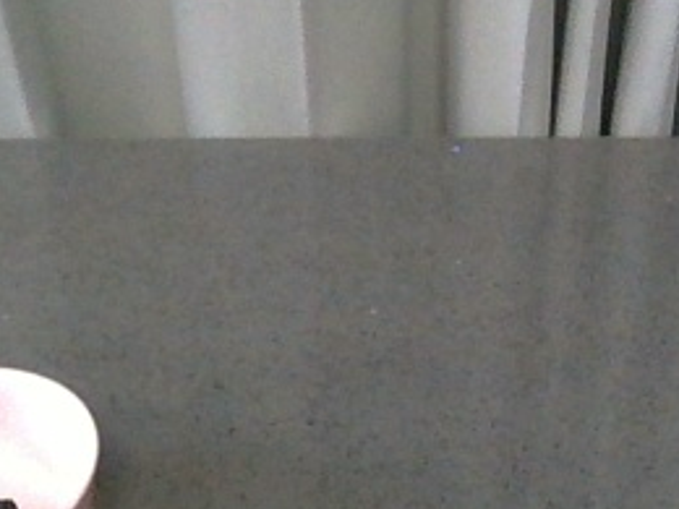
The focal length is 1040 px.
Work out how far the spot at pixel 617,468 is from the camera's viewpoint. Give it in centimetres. It's 43.4 centimetres away.
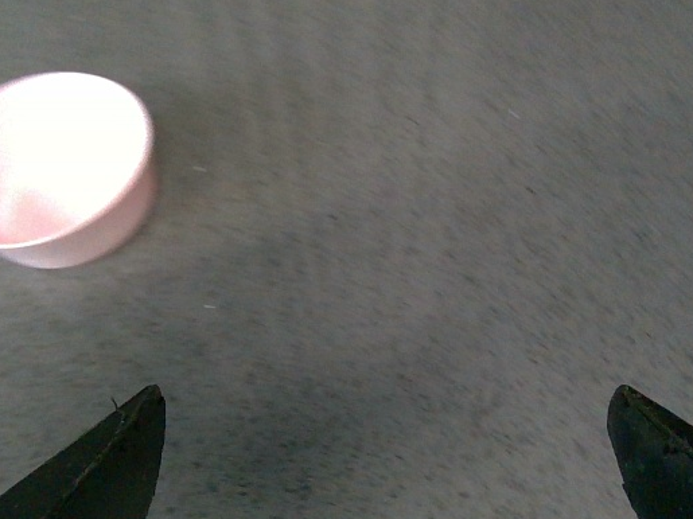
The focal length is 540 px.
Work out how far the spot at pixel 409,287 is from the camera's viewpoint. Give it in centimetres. It's 29.8 centimetres away.
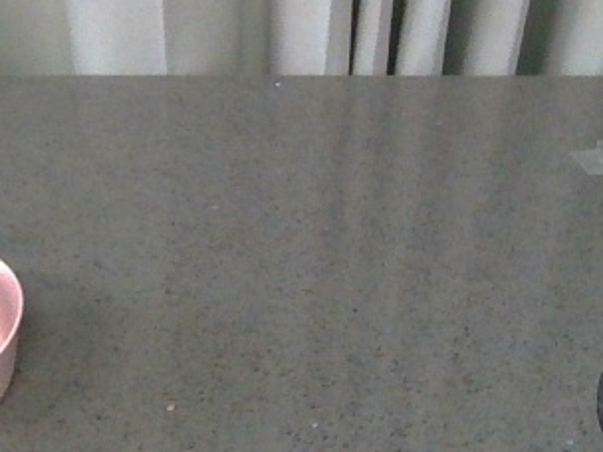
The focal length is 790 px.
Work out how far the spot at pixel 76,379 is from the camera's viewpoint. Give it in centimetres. It's 40.2 centimetres away.
